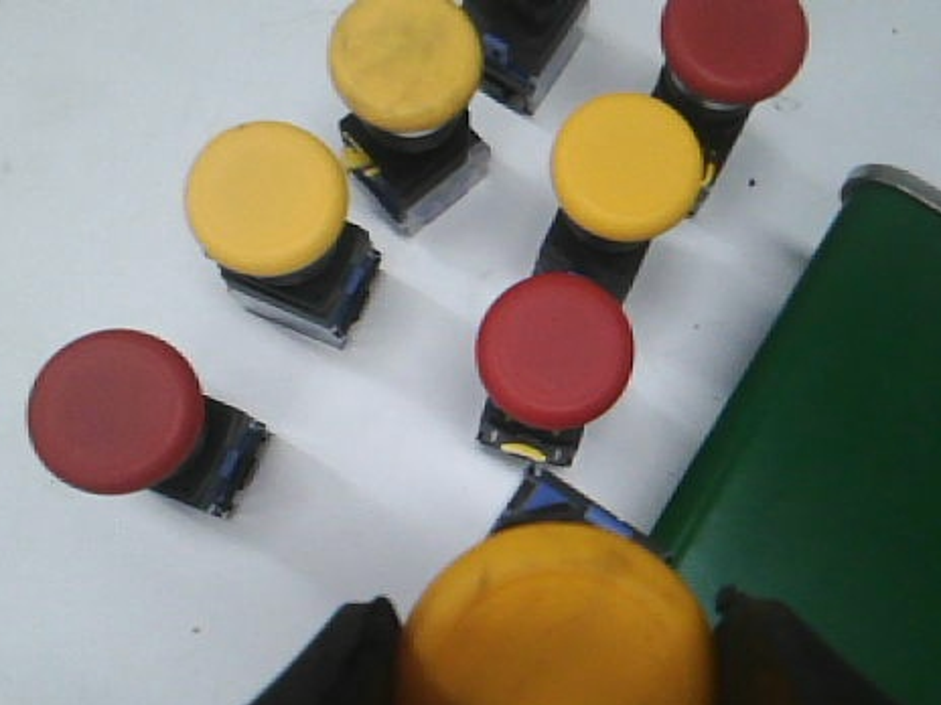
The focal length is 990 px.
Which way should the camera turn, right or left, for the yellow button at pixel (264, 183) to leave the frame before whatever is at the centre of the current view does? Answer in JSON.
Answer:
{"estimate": "right"}
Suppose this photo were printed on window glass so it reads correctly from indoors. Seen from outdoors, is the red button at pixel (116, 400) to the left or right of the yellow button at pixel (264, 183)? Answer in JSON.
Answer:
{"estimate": "right"}
